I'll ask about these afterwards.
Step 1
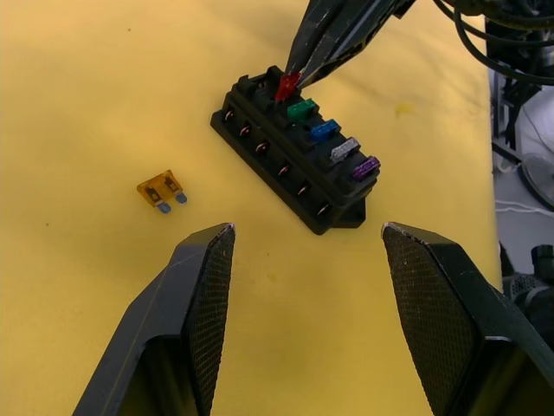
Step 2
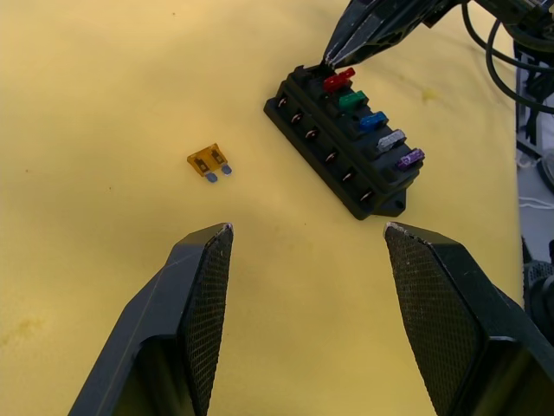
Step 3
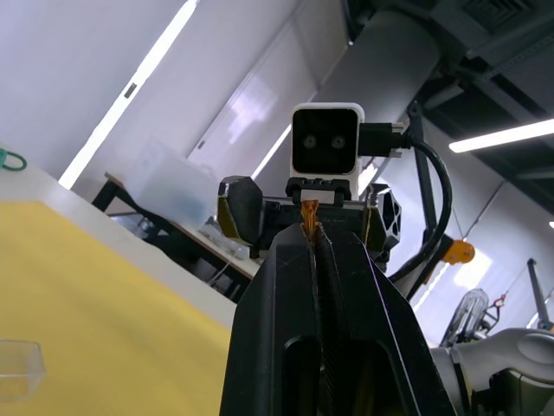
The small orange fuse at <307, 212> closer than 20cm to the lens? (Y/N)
Y
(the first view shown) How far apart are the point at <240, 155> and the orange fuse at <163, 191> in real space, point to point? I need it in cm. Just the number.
4.9
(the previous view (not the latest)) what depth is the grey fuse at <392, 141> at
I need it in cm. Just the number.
18.0
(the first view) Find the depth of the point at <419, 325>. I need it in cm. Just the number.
7.8
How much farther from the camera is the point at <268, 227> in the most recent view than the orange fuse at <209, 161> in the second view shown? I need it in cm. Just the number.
3.9
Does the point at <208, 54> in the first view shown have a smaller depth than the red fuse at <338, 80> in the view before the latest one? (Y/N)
N
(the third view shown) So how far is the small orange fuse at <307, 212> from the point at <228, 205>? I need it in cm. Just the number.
7.9
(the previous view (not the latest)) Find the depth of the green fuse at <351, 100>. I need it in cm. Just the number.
18.2
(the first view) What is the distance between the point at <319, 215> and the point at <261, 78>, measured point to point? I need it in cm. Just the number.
7.6
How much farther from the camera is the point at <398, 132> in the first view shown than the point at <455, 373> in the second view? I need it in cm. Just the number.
18.1
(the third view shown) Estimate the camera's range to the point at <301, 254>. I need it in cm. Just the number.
7.2
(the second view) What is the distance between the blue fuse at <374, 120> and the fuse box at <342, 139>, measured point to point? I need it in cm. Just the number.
2.1
